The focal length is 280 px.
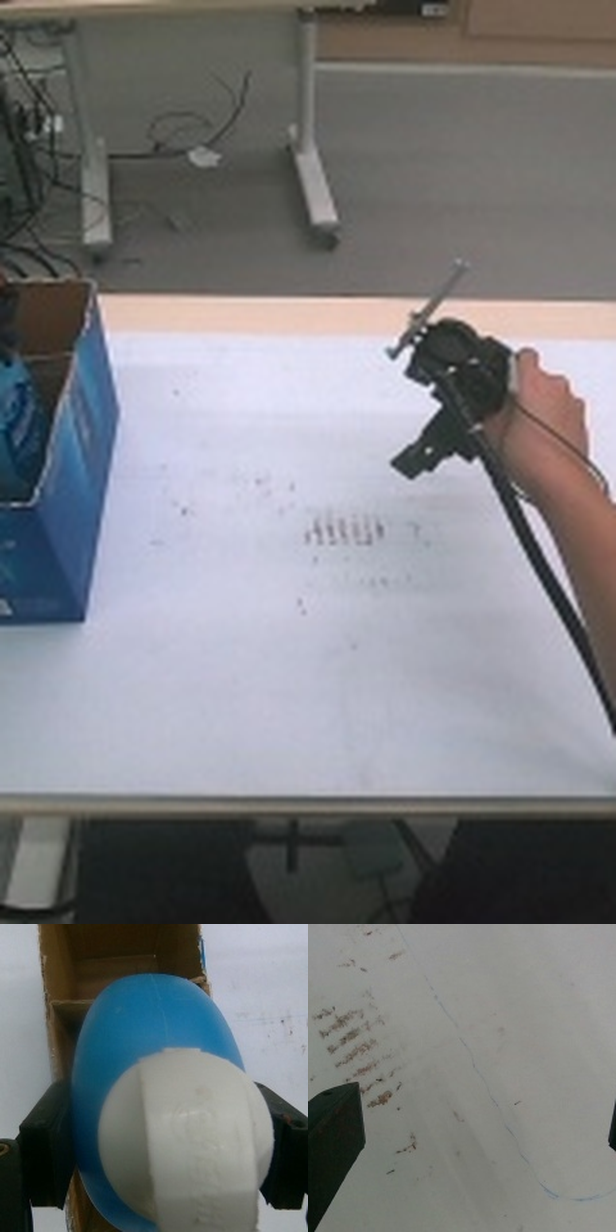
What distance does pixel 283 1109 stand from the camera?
3.38 inches

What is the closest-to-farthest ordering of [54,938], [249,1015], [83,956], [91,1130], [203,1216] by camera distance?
[203,1216], [91,1130], [54,938], [83,956], [249,1015]

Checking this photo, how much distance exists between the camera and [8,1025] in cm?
32.1

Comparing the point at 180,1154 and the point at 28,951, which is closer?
the point at 180,1154

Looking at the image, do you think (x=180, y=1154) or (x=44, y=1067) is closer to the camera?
(x=180, y=1154)

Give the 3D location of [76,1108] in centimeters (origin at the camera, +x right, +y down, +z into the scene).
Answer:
(-2.3, 0.9, 8.0)

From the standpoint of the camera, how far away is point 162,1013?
0.08 m

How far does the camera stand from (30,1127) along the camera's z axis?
67mm

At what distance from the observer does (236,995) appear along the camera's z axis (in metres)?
0.35

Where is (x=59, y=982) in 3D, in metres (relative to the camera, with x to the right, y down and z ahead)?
(-0.072, -0.073, 0.206)

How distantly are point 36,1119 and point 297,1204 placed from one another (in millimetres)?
75

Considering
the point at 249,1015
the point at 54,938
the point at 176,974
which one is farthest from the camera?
the point at 249,1015

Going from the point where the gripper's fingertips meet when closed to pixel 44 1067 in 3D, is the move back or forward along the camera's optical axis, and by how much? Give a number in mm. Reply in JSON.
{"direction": "forward", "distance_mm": 210}

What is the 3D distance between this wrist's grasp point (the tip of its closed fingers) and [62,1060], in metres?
0.09

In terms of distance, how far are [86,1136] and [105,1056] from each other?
0.02m

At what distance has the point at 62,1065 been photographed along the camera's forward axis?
0.17 m

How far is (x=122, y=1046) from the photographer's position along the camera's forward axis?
75 mm

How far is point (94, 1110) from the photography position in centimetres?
7.4

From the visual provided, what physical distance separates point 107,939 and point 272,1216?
36.9 cm

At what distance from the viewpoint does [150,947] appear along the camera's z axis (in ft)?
1.05

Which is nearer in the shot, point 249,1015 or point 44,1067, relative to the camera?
point 44,1067

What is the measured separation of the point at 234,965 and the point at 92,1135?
33.2 centimetres

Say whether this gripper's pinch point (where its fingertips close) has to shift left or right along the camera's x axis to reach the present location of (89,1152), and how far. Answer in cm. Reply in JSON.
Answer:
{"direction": "left", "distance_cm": 1.7}

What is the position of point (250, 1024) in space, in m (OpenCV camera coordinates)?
(0.116, -0.064, 0.348)

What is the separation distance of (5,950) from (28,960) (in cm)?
3.1

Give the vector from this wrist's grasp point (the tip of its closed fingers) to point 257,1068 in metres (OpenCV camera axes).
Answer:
(0.124, -0.019, 0.234)

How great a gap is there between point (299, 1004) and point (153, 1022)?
0.34 m
